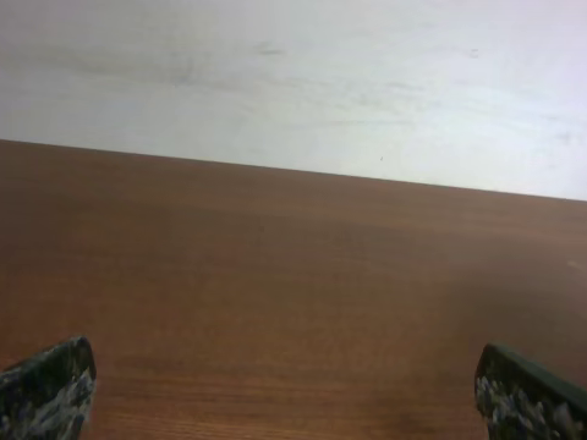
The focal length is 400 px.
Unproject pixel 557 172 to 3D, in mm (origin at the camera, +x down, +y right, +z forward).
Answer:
(-74, 415, 620)

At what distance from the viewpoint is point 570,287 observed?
0.430m

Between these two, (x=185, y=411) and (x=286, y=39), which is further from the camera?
(x=286, y=39)

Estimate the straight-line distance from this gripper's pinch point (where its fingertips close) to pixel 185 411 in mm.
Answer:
203

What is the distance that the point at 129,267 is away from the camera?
38.6 centimetres

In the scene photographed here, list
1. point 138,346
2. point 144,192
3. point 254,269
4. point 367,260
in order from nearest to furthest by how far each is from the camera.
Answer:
point 138,346 → point 254,269 → point 367,260 → point 144,192

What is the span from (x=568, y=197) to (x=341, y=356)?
0.542m

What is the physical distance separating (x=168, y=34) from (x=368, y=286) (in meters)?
0.427

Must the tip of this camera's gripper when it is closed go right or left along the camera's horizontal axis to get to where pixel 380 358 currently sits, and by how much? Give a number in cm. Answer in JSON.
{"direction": "right", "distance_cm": 7.1}

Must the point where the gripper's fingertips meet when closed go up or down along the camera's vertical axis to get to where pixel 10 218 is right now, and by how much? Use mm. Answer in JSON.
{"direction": "up", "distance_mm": 36}

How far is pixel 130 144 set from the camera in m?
0.620

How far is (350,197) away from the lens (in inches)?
22.35

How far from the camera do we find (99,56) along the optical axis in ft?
1.825

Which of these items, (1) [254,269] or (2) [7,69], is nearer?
(1) [254,269]

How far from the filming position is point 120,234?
432 millimetres

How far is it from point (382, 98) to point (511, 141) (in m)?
0.211

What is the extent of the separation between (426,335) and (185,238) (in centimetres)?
26.5

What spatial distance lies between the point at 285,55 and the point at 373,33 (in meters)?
0.122

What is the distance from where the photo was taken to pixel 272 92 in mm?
574

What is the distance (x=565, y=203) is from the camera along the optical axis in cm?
62.8

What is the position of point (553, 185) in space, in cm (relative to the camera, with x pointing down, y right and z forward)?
(-5.6, 41.6, 63.1)

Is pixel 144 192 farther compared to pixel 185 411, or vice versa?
pixel 144 192

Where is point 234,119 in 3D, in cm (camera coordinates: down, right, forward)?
(-15.1, -8.9, 59.5)

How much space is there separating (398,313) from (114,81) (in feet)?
1.646

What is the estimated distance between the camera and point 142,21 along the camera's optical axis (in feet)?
1.746

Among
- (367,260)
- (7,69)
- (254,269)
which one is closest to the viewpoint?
(254,269)

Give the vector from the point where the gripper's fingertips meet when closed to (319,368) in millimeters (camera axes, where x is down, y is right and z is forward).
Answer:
(80, 21, 208)
